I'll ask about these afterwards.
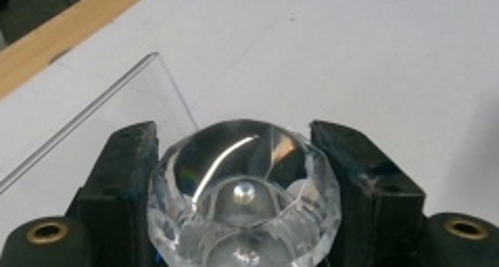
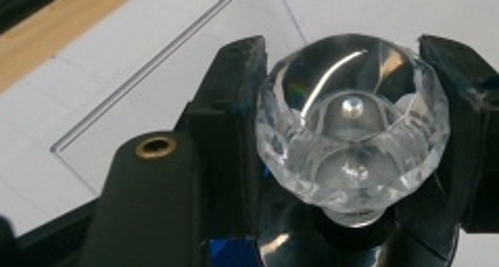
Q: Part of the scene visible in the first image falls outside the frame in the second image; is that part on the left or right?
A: right
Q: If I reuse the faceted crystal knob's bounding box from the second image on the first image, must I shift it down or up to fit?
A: down
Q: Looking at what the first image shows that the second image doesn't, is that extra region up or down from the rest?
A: up
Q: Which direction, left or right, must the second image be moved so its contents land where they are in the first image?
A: left
